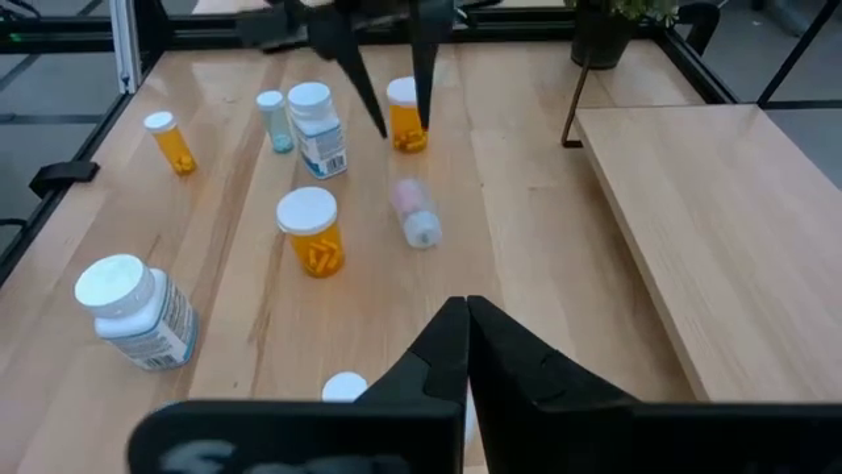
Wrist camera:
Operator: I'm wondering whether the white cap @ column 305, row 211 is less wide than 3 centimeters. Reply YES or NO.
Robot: NO
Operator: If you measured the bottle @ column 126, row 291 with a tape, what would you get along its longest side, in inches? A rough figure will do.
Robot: 3 inches
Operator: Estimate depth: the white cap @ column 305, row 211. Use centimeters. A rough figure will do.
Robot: 32 centimeters
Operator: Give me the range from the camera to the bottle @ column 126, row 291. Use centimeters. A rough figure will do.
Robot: 26 centimeters
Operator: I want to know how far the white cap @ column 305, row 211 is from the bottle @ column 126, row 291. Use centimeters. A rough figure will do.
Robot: 12 centimeters
